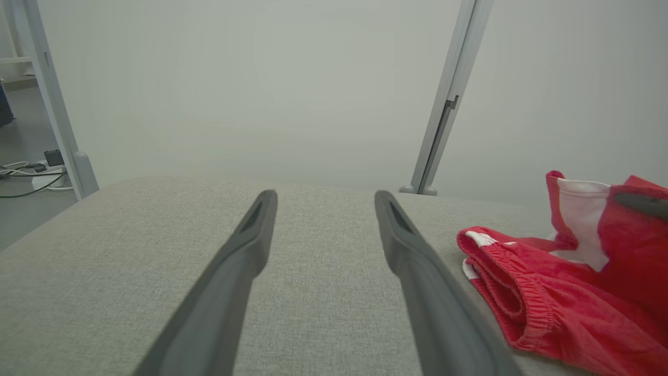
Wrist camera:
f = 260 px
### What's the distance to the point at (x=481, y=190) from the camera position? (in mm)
Approx. 770mm.

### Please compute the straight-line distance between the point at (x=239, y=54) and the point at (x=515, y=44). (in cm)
Approx. 65.5cm.

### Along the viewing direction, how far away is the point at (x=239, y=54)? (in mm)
Approx. 608mm.

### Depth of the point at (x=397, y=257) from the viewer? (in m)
Approx. 0.080m.

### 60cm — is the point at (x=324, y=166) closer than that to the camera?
No.

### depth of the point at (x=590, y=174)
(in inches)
Approx. 28.8in.

